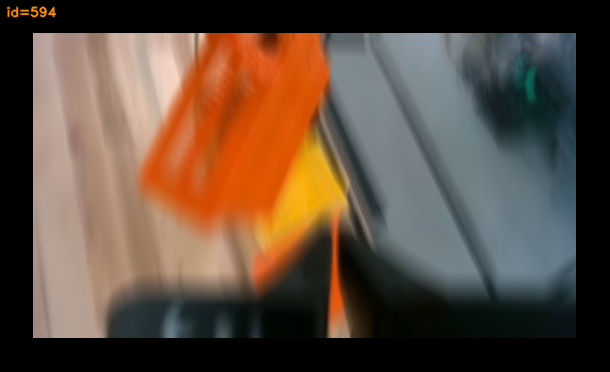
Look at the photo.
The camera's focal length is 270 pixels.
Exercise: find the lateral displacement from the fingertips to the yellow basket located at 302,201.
Left 2.0 cm.
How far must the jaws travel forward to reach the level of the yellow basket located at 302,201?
Roughly 31.5 cm.
